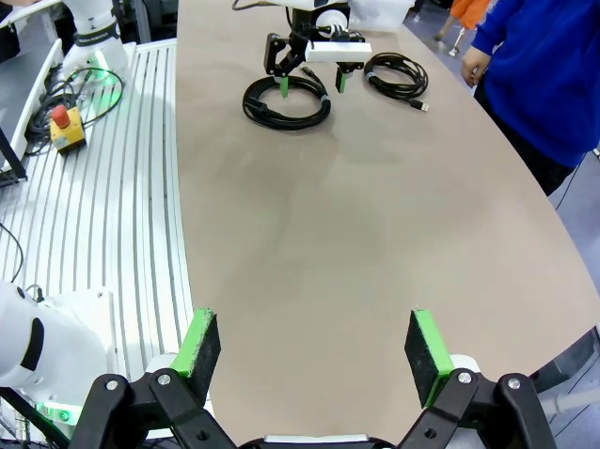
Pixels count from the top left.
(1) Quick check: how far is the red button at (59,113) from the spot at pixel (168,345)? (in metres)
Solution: ~0.534 m
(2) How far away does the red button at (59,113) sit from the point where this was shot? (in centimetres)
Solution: Close to 56.6 cm.
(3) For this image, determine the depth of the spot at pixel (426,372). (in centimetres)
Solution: 10.8 cm from the camera.
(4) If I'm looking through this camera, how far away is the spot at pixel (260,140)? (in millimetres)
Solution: Around 491 mm.
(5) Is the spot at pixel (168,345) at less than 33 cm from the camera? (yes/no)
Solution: no
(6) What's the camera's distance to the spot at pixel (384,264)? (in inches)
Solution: It's about 15.8 in away.
